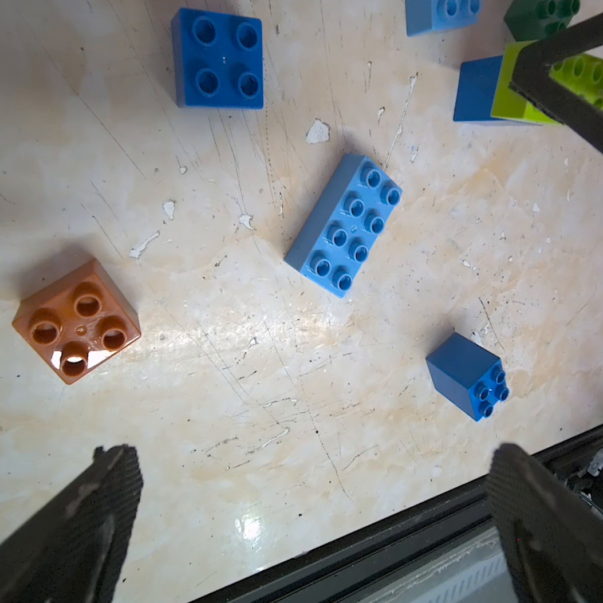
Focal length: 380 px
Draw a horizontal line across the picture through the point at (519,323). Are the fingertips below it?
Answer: Yes.
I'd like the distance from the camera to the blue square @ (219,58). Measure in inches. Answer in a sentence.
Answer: In this image, the depth of the blue square @ (219,58) is roughly 5.7 inches.
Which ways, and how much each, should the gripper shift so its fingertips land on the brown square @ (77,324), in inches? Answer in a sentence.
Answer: To land the fingertips on the brown square @ (77,324), translate the gripper 3.4 inches to the left, 0.0 inches up and 2.2 inches forward.
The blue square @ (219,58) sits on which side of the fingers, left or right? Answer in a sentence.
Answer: With the gripper as reference, the blue square @ (219,58) sits to the left.
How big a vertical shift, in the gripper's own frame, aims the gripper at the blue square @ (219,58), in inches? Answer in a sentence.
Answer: In end-effector coordinates, the vertical delta from the gripper's pointing axis to the blue square @ (219,58) is 3.3 inches up.
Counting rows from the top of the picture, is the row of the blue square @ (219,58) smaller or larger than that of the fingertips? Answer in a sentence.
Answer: The row number is smaller for the blue square @ (219,58).
